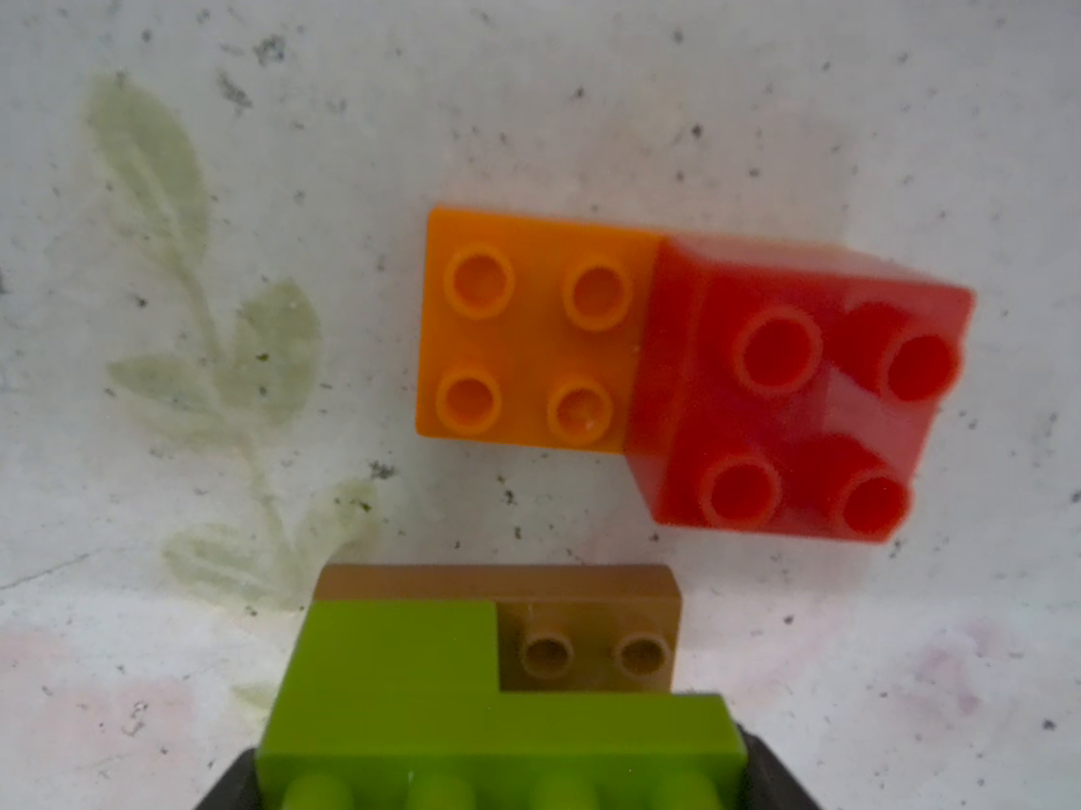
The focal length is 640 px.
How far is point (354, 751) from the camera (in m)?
0.083
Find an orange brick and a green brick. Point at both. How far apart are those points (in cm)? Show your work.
Orange brick: at (534, 288), depth ≈ 8.8 cm
Green brick: at (458, 796), depth ≈ 8.1 cm
Gap across the image ≈ 6.2 cm
Depth gap = 8.8 - 8.1 = 0.7 cm
Distance = √(gap across the image² + depth gap²) = √(6.2² + 0.7²) = 6.2 cm
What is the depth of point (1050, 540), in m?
0.118
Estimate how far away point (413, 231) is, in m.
0.097
